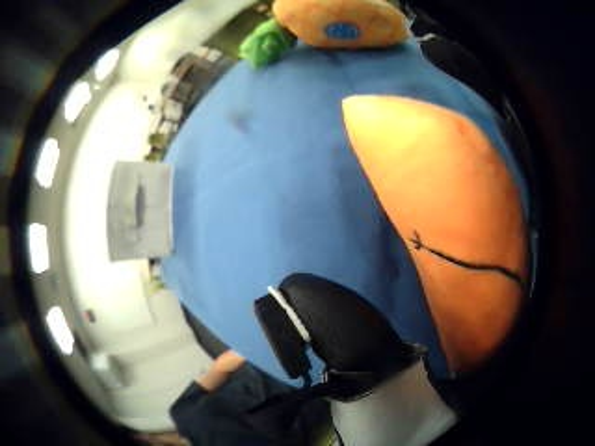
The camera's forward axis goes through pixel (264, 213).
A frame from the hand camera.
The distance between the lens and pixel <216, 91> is 19.0 cm.
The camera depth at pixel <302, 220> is 9.0 cm.
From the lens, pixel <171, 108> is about 243.6 cm away.
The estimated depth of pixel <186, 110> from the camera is 265.0 cm.
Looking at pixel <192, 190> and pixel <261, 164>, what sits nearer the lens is pixel <261, 164>.
